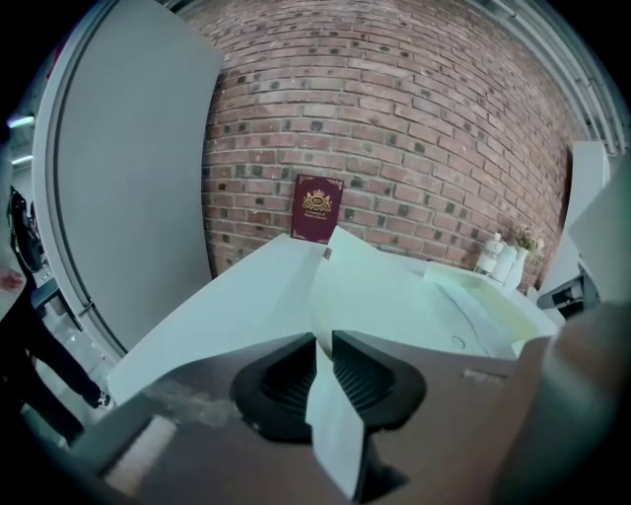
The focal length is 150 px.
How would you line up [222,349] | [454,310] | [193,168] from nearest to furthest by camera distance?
[222,349] → [454,310] → [193,168]

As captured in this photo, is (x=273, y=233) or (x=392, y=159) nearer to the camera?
(x=392, y=159)

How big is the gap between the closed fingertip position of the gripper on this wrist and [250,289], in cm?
18.4

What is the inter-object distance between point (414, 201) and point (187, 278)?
0.913 m

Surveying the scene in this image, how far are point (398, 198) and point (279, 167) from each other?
0.435 metres

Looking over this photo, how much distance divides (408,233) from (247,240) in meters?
0.648

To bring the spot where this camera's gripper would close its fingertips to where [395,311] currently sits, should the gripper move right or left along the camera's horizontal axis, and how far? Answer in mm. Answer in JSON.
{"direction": "right", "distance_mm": 130}

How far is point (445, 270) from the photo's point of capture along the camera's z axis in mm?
336

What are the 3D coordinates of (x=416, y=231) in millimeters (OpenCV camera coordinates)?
(366, -95, 497)

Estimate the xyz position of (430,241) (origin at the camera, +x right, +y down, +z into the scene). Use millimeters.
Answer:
(434, -60, 501)

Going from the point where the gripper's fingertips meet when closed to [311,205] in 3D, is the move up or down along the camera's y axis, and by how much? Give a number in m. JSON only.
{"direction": "up", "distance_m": 0.219}

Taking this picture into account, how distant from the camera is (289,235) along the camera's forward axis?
548 mm

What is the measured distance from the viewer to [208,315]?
0.174 metres

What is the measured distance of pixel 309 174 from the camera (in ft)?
1.549

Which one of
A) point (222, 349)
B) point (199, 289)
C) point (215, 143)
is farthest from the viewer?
point (199, 289)

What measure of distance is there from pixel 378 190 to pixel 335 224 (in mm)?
190

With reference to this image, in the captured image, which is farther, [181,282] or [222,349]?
[181,282]

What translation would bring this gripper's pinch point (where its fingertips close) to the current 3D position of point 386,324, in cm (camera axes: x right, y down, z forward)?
(9.9, 5.4, 10.2)

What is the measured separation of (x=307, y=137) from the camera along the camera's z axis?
0.423 metres

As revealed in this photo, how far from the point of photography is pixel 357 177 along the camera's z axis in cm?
45.7

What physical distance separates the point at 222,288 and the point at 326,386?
21.8 cm

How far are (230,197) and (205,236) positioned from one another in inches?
10.03

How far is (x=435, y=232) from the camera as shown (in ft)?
1.593

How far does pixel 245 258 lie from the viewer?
33.4 centimetres

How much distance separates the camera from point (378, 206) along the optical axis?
48.6 centimetres

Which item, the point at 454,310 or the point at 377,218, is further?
the point at 377,218

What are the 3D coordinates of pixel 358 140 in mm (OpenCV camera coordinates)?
(129, -382, 407)
